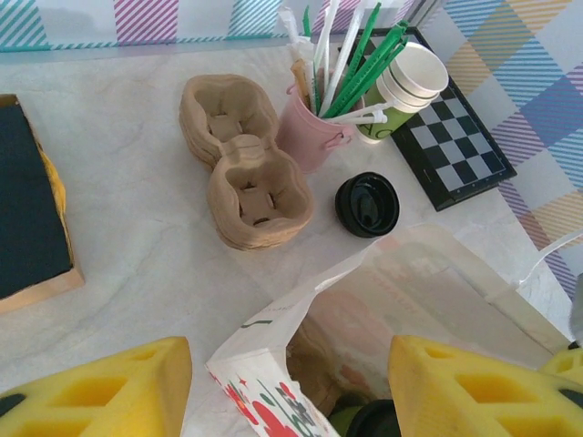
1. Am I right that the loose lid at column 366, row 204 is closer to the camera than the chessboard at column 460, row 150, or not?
yes
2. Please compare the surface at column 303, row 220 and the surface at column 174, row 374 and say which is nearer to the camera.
the surface at column 174, row 374
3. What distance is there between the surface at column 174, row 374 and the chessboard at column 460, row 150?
0.64 metres
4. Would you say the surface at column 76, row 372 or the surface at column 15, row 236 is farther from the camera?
the surface at column 15, row 236
